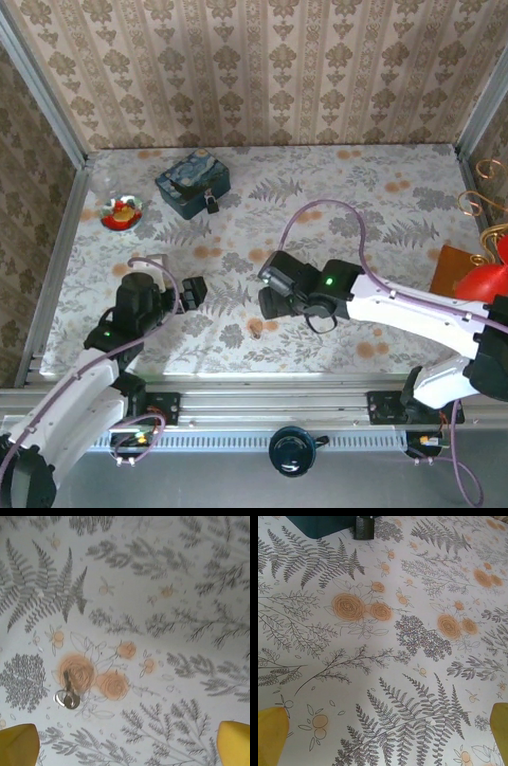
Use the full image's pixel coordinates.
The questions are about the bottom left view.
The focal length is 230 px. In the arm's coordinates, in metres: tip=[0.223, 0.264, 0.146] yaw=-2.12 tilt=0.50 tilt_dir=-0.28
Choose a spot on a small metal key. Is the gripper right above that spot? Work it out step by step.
Small metal key: at (69, 692)
Where the gripper would land: (146, 690)
Error right in the picture ≈ -0.080 m
Error up in the picture ≈ -0.002 m
Picture right, in the arm's axes = (cos(yaw), sin(yaw)) = (cos(-2.12), sin(-2.12)) = (-0.522, -0.853)
Picture up, in the arm's axes = (-sin(yaw), cos(yaw)) = (0.853, -0.522)
Move = error right · picture right + error up · picture up = -0.080 · (-0.522, -0.853) + (-0.002) · (0.853, -0.522) = (0.040, 0.069) m
New position = tip + move = (0.223, 0.264) + (0.040, 0.069) = (0.263, 0.333) m
Length of the move = √(0.040² + 0.069²) = 0.080 m
Lined up (within 0.02 m)? 0.080 ≥ 0.02, so no
